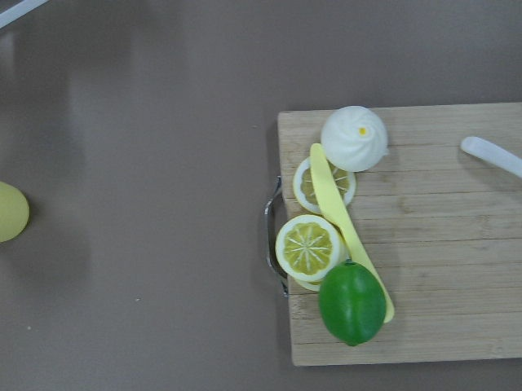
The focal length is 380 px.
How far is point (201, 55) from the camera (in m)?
0.38
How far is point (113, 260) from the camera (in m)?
0.37
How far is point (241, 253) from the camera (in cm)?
36.3
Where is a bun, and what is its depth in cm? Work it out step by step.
Pixel: (355, 138)
Opposite edges: (320, 138), (387, 138)
Size in the image = 387 - 320 = 67 px
Physical size ≈ 5.6 cm
Depth = focal length * physical size / size in the image = 380 * 5.6 / 67 = 31.8 cm
